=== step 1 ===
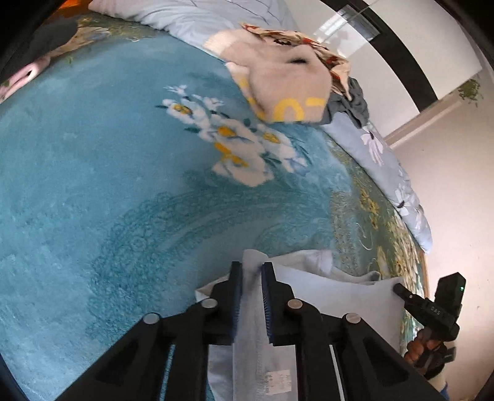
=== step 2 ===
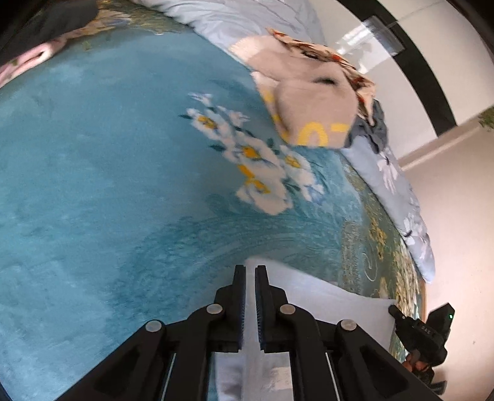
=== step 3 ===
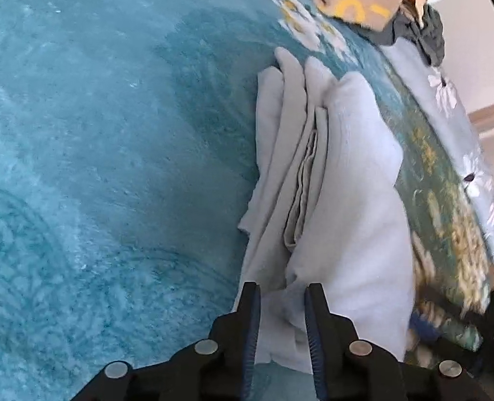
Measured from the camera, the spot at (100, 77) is 0.136 m away.
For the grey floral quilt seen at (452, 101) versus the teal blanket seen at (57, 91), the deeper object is the grey floral quilt.
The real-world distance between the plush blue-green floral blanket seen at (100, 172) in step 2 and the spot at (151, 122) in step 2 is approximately 0.077 m.
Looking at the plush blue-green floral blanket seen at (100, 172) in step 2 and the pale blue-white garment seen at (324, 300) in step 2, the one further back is the pale blue-white garment.
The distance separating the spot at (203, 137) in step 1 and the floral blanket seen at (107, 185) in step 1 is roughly 0.117 m.
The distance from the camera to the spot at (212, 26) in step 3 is 0.208 m.
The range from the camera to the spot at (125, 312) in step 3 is 0.115 m.
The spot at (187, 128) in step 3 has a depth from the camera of 0.163 m.
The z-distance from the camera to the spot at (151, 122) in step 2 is 0.173 m.
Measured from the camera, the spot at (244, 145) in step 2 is 0.238 m away.
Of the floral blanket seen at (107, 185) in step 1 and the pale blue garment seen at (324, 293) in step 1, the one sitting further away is the pale blue garment.
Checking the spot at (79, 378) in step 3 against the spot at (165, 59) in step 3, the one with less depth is the spot at (79, 378) in step 3.
